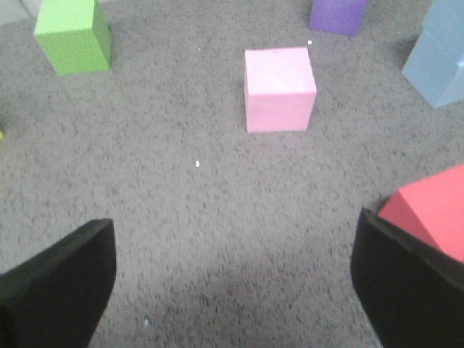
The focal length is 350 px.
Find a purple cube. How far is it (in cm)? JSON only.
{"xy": [332, 16], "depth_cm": 43.3}
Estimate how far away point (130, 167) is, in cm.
35.2
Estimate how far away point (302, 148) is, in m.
0.359
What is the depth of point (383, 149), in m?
0.355
